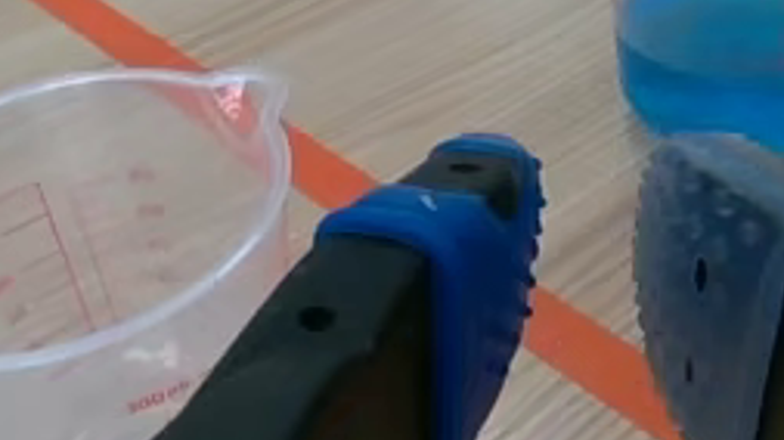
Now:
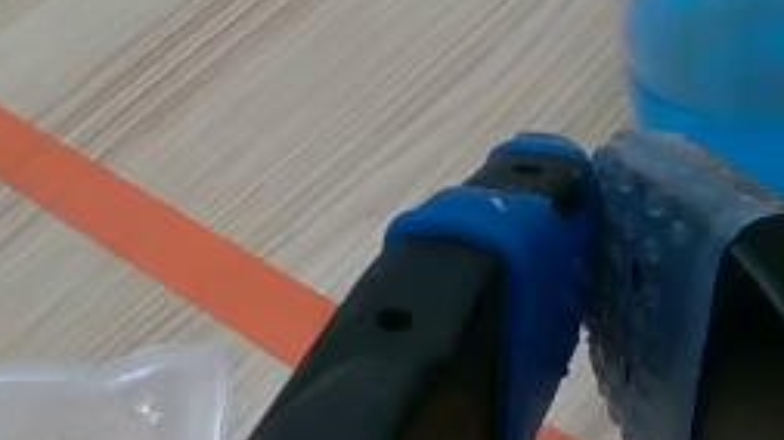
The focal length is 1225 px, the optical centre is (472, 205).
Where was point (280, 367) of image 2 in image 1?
[319, 207]
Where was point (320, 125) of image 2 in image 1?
[384, 67]
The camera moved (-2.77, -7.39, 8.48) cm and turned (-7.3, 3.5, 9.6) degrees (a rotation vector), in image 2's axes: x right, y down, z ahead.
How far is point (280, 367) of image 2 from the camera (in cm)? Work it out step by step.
In image 1: (319, 207)
Lens distortion: small
With the camera's turn undone = (319, 207) rotated by (7.3, -3.5, -9.6) degrees = (231, 82)
Shift in y = 82 - 367 = -285 px
Pixels from centre = 82 - 205 = -123 px
Depth = (focal length · move down - pixels from centre · move ahead) / shift = (1225 · (-7.39) - (-123) · 8.48) / (-285) = (-9052.75 - (-1043.04)) / (-285) = -8009.71 / (-285) = 28.1 cm
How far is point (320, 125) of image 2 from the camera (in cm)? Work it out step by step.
In image 1: (384, 67)
Lens distortion: small
With the camera's turn undone = (384, 67) rotated by (7.3, -3.5, -9.6) degrees = (270, -71)
Shift in y = -71 - 125 = -196 px
Pixels from centre = -71 - 205 = -276 px
Depth = (focal length · move down - pixels from centre · move ahead) / shift = (1225 · (-7.39) - (-276) · 8.48) / (-196) = (-9052.75 - (-2340.48)) / (-196) = -6712.27 / (-196) = 34.2 cm
